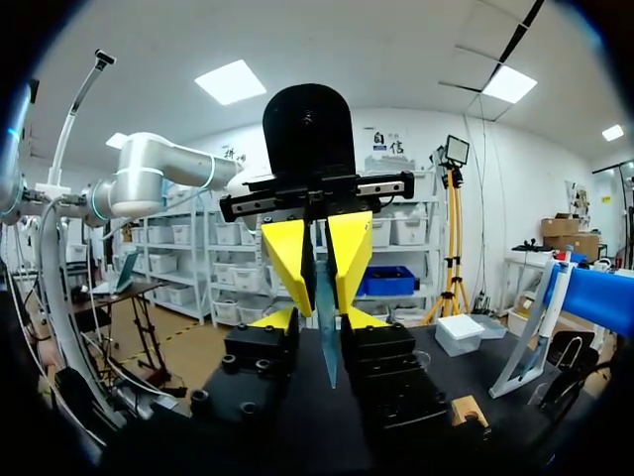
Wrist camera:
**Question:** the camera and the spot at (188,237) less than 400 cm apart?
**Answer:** Yep.

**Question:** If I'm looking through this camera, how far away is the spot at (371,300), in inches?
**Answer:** Somewhere near 82 in.

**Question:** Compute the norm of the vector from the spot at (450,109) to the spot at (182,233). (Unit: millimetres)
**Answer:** Close to 3698 mm.

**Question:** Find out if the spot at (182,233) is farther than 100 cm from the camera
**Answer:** Yep.

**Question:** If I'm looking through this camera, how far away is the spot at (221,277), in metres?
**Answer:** 2.04 m, roughly.

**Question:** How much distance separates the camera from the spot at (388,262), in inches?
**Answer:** The spot at (388,262) sits about 88 in away.

